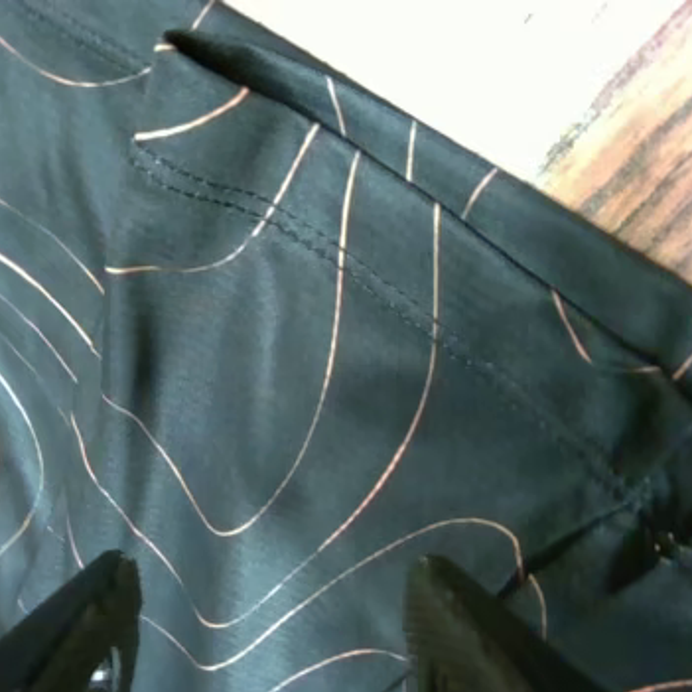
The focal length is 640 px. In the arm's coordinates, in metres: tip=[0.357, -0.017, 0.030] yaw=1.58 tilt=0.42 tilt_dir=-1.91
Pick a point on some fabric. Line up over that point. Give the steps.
Fabric: at (99, 296)
Spot straight below the gripper: (344, 475)
Gap right in the picture ≈ -0.058 m
Gap up in the picture ≈ 0.032 m
Picture right, in the arm's axes = (cos(yaw), sin(yaw)) = (cos(1.58), sin(1.58)) = (-0.009, 1.000)
Picture up, in the arm's axes = (-sin(yaw), cos(yaw)) = (-1.000, -0.009)
Move = gap right · picture right + gap up · picture up = -0.058 · (-0.009, 1.000) + 0.032 · (-1.000, -0.009) = (-0.031, -0.058) m
Target = tip + move = (0.357, -0.017) + (-0.031, -0.058) = (0.326, -0.075) m
Length of the move = √((-0.031)² + (-0.058)²) = 0.066 m
Already lined up (within 0.02 m)? 0.066 ≥ 0.02, so no
